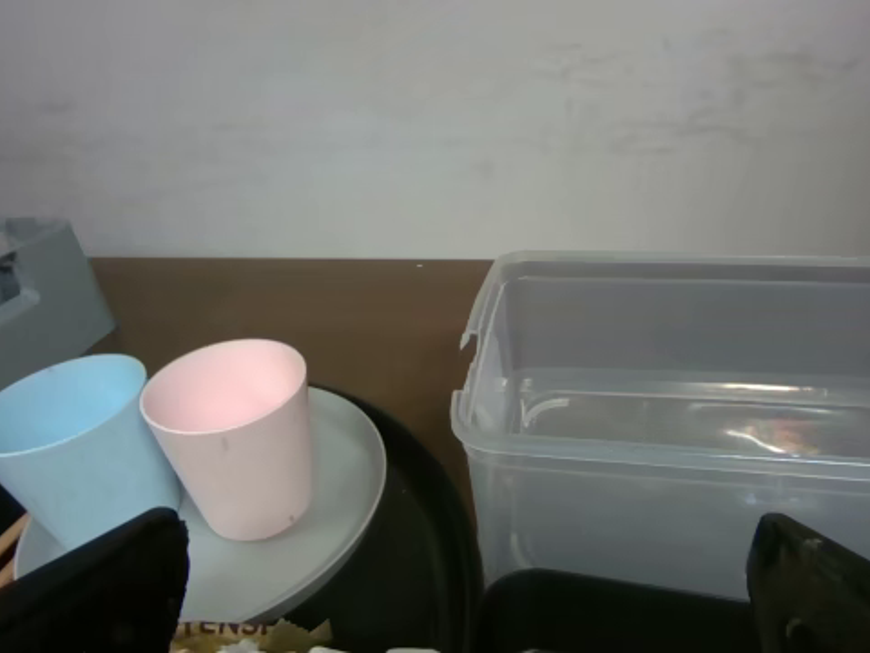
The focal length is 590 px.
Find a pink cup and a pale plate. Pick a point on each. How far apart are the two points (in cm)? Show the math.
Pink cup: pixel (225, 398), depth ≈ 28.5 cm
Pale plate: pixel (249, 577), depth ≈ 28.7 cm
Offset in the image plane ≈ 8.9 cm
Depth offset = 28.7 − 28.5 = 0.2 cm
Total distance = √(offset in the image plane² + depth offset²) = √(8.9² + 0.2²) = 8.9 cm
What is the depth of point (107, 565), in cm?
7.5
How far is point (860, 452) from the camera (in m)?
0.346
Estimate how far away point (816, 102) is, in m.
0.515
